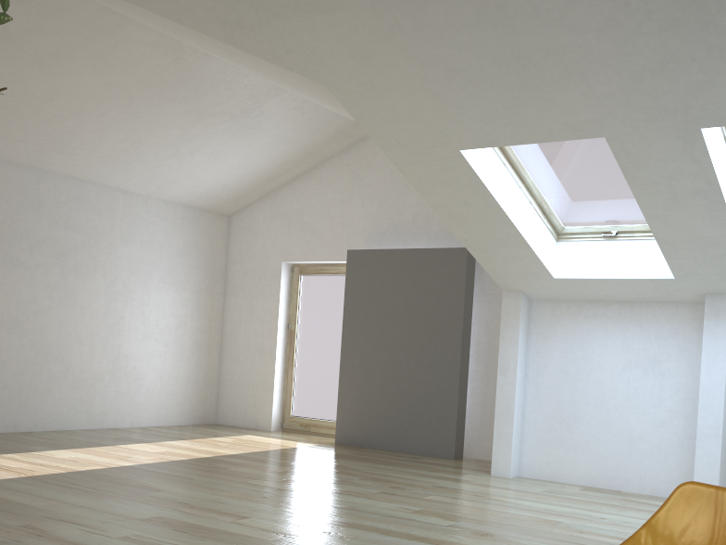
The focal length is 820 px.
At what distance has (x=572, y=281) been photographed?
22.9ft

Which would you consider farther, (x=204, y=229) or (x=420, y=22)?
(x=204, y=229)

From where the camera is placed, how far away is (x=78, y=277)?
949cm

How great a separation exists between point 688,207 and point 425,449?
4.25 metres

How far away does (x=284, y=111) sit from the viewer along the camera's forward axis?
9.14 m

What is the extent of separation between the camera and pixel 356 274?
31.2ft

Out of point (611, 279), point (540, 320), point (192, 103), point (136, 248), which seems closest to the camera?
point (611, 279)

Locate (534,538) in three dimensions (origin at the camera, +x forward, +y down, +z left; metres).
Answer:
(4.72, 1.59, -1.02)

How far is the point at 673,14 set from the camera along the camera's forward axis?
4.09 m

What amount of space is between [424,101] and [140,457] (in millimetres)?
4159

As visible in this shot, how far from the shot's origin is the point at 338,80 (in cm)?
547

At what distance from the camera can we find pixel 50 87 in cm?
791

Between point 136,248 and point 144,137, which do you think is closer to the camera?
point 144,137

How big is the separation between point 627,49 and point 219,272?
299 inches

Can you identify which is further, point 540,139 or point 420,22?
point 540,139

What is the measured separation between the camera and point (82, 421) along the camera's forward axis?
9461 mm

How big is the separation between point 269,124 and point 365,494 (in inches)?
186

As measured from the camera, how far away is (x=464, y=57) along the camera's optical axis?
16.0 ft

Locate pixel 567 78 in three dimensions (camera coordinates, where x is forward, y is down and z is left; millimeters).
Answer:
(4751, -1106, -1169)

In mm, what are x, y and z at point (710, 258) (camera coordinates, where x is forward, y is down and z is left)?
(5969, -117, -2591)

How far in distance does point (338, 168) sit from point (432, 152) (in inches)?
177

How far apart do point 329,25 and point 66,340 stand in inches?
225

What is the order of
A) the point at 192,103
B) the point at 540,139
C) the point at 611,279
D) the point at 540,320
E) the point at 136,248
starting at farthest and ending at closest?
1. the point at 136,248
2. the point at 192,103
3. the point at 540,320
4. the point at 611,279
5. the point at 540,139
